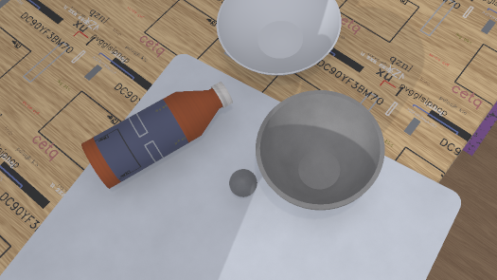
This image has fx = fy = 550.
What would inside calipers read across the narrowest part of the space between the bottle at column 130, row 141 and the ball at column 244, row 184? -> 6.2 cm
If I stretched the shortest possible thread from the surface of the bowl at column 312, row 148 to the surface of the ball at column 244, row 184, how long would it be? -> 2.5 cm
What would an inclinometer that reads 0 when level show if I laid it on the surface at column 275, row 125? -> 68 degrees
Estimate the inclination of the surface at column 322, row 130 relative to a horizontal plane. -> 53 degrees
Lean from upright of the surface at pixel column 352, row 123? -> 28 degrees
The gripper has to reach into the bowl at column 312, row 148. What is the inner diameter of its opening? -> 12.8 cm
